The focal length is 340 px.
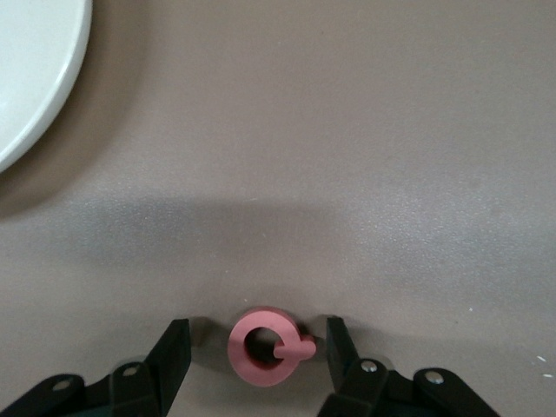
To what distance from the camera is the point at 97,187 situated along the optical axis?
0.163m

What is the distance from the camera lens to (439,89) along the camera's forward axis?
0.508 feet

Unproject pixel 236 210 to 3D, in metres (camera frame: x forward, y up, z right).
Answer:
(0.158, 0.000, -0.020)

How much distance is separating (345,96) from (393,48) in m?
0.032

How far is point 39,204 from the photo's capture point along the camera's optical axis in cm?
16.4

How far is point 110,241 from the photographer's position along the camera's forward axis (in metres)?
0.161

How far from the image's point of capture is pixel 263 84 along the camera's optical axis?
16.1cm

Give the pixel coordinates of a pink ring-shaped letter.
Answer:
[267, 346]

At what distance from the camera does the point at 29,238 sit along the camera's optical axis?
164 millimetres

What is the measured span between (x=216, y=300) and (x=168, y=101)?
0.099m

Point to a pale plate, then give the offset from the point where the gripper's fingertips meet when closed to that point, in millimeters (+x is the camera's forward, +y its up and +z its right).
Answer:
[35,77], offset (-7, 122, -104)

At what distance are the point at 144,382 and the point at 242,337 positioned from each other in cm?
5.0

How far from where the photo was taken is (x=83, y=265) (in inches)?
6.34

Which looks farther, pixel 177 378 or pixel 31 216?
pixel 31 216

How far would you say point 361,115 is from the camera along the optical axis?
157 mm

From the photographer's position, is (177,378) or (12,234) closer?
(177,378)

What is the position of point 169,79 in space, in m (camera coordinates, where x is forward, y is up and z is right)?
(0.164, 0.064, -0.054)

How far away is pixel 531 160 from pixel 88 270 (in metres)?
0.212
